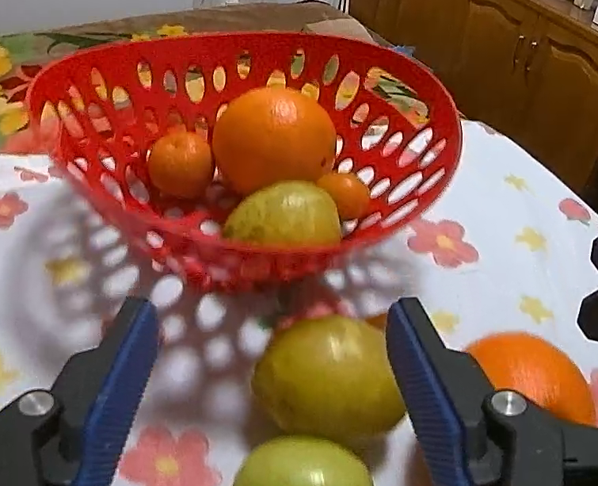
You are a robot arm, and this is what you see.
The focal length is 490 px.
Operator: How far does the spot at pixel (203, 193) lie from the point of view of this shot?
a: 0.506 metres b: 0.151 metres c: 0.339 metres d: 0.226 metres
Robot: c: 0.339 metres
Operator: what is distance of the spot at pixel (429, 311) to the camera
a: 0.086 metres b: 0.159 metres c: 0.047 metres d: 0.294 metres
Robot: d: 0.294 metres
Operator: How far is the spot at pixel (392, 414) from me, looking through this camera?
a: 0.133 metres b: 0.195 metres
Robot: b: 0.195 metres
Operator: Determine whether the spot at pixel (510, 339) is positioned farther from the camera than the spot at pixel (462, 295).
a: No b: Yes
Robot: a: No
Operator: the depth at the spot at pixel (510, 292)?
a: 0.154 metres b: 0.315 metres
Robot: b: 0.315 metres
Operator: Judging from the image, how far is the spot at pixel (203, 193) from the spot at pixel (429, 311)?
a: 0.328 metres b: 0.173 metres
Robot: b: 0.173 metres
